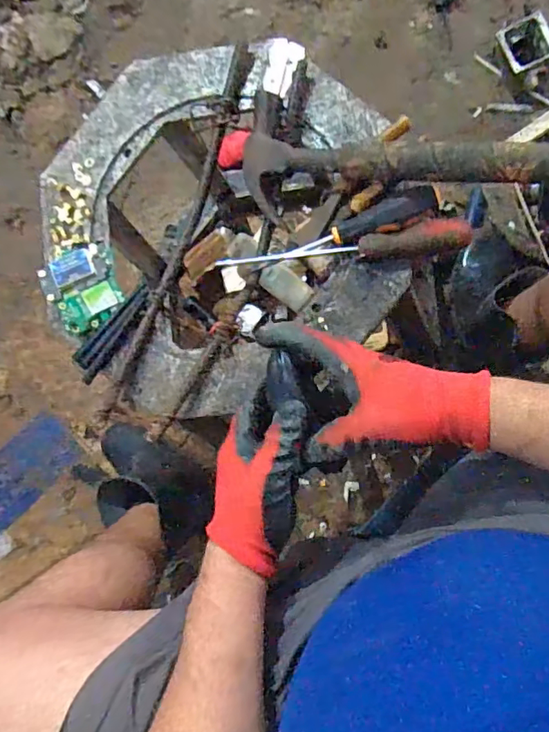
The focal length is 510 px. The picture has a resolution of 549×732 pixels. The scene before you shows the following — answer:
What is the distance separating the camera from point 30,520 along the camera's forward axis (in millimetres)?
946

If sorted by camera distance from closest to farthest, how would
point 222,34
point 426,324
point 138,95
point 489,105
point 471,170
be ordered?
point 471,170, point 138,95, point 426,324, point 489,105, point 222,34

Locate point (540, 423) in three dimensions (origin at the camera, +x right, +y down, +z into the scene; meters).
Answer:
(0.180, 0.041, 0.319)

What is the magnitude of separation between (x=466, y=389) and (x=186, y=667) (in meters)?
0.28

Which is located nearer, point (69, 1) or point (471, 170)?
point (471, 170)

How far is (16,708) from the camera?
39.7cm

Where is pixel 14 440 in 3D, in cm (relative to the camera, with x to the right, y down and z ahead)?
(-44.8, 14.4, 97.6)

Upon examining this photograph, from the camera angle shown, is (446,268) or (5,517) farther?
(5,517)

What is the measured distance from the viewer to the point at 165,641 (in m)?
0.42

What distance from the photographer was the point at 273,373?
413 millimetres

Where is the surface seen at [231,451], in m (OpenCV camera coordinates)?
(-0.031, 0.072, 0.412)

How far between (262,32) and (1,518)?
38.48 inches

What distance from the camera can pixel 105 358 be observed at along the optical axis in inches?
22.62

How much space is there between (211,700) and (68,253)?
1.505ft

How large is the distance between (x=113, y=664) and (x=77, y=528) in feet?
1.82

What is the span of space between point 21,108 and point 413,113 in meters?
0.76

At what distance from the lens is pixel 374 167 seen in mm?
488

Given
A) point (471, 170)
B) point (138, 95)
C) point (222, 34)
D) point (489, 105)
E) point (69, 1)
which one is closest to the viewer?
point (471, 170)

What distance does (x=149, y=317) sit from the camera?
1.892ft

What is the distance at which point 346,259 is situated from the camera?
0.53m

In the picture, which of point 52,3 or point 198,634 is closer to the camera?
point 198,634

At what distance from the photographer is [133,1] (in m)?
1.12

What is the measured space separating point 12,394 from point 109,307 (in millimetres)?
521
